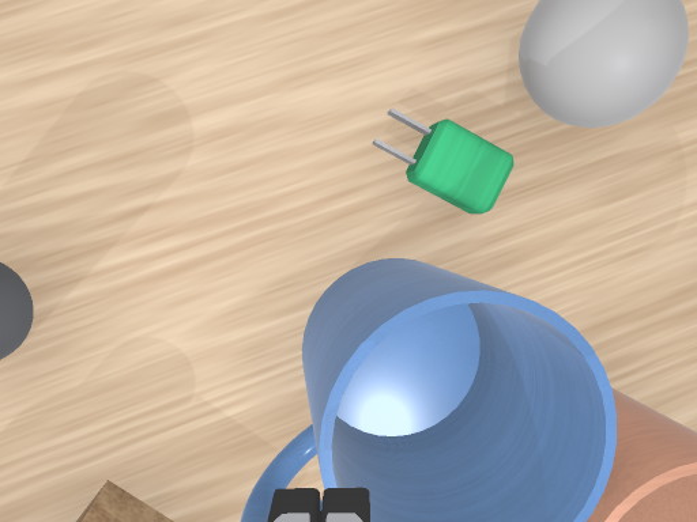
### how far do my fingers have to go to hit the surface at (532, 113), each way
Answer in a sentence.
Move 78 mm to the right, 80 mm up and 135 mm forward.

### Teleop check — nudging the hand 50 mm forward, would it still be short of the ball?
yes

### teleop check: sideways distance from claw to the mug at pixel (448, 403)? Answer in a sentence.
That's 44 mm to the right.

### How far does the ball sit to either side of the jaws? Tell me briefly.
84 mm to the right, roughly.

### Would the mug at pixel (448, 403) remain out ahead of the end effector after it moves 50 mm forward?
yes

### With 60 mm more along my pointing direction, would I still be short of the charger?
yes

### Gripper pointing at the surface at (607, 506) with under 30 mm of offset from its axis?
no

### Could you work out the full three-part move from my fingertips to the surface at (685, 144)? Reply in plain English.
Should be 146 mm to the right, 67 mm up and 144 mm forward.

